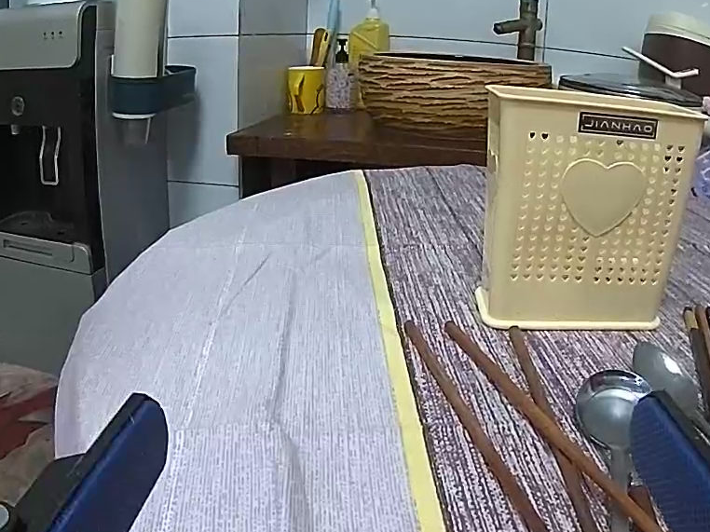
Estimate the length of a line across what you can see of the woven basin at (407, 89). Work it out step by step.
Physical size ≈ 13.5 cm
Opposite edges: (452, 131), (455, 55)
Size in the image = √((455 - 452)² + (131 - 55)²) = 76 px
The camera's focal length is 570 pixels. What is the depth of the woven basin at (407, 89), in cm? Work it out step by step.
Depth = focal length × physical size / size in the image = 570 × 13.5 / 76 = 101.2 cm
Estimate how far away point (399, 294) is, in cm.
42.3
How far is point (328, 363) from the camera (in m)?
0.329
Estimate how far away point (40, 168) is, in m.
0.873
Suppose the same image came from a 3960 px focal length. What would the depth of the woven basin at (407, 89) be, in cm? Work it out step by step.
Depth = focal length × physical size / size in the image = 3960 × 13.5 / 76 = 703.4 cm
